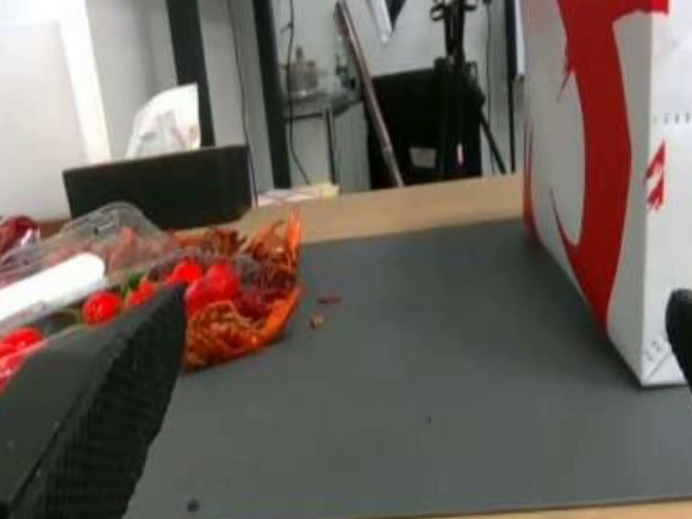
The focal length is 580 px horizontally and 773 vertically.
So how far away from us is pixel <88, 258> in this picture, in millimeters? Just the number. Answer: 526
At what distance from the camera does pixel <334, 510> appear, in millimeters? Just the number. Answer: 228
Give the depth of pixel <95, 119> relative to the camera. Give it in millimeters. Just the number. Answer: 882
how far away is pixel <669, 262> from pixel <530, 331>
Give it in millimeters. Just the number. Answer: 101
